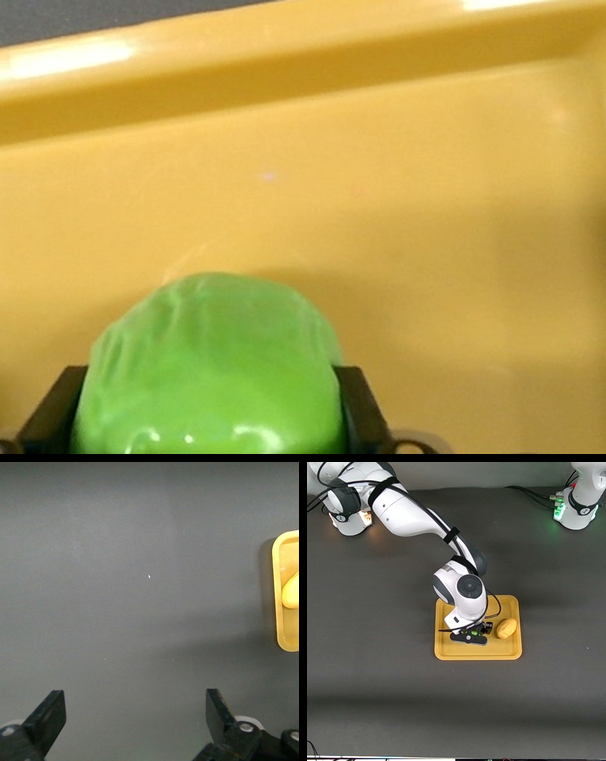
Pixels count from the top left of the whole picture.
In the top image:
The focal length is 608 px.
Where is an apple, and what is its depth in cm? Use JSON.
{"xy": [205, 413], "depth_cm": 12.4}
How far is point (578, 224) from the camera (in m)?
0.182
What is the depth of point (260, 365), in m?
0.134
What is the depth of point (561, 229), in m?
0.183
